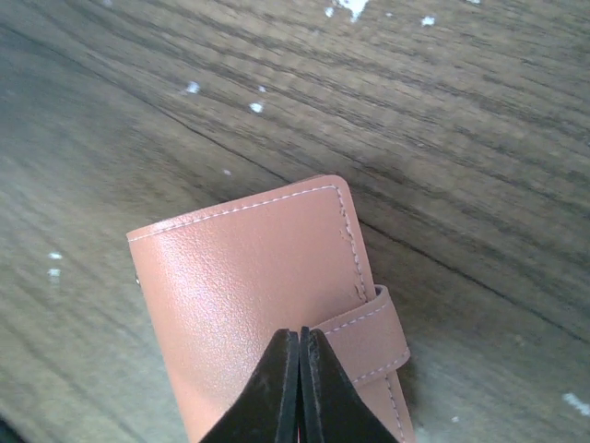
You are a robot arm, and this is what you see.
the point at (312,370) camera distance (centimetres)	7.1
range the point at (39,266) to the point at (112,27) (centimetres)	12.6
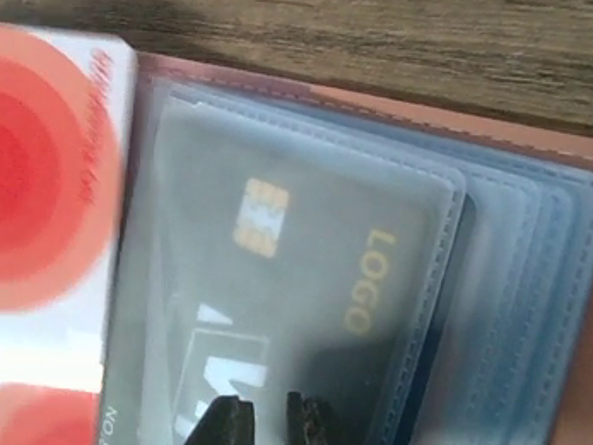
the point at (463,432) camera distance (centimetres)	8.9
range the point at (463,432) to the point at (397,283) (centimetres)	2.1
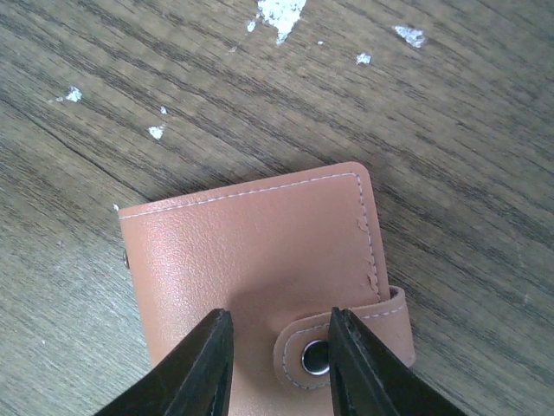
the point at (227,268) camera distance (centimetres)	9.6
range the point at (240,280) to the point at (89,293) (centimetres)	6.4
